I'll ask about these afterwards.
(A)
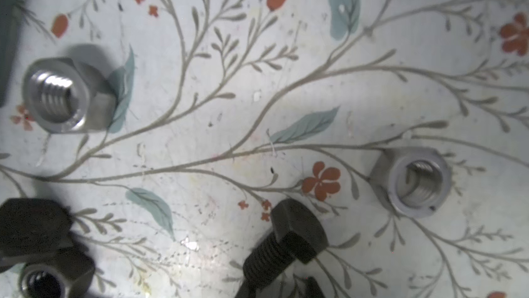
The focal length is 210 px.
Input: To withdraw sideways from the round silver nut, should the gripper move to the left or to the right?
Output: right
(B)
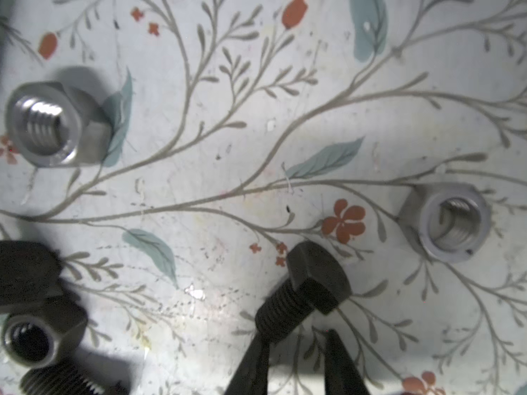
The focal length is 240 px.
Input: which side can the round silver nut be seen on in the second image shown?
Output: left
